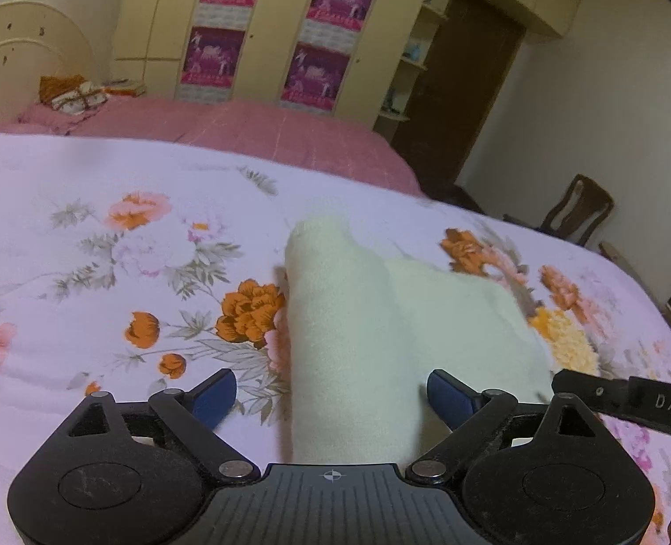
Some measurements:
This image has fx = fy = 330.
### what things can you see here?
pale folded fabric, floral sheet, black gripper, pink bed, posters, cupboards, chair, door

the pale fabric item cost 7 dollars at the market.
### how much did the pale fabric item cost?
it cost 7 dollars.

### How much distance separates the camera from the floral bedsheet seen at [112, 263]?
I'd say 0.19m.

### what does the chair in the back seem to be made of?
dark wood

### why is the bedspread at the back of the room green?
it's actually pink, not green

